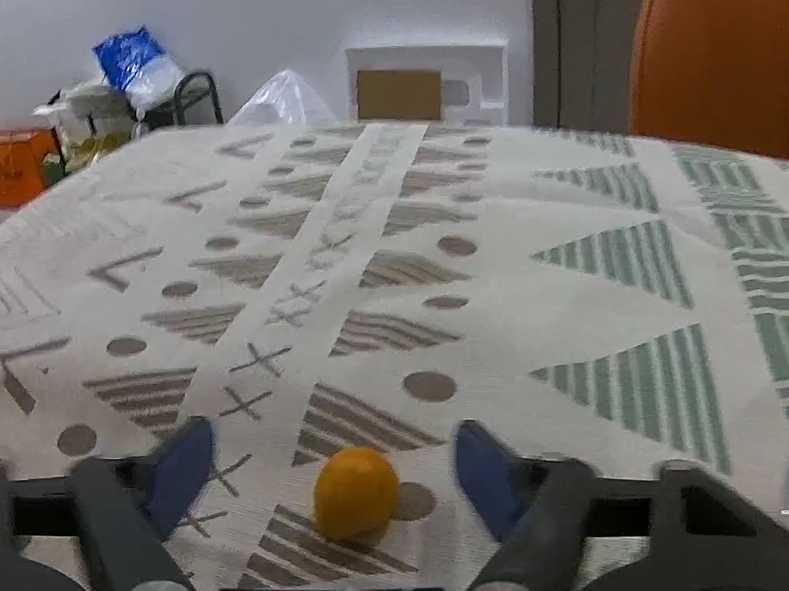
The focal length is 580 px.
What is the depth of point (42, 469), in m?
0.194
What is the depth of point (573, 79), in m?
1.406
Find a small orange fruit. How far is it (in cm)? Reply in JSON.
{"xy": [356, 483], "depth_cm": 15.9}
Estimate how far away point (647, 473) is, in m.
0.156
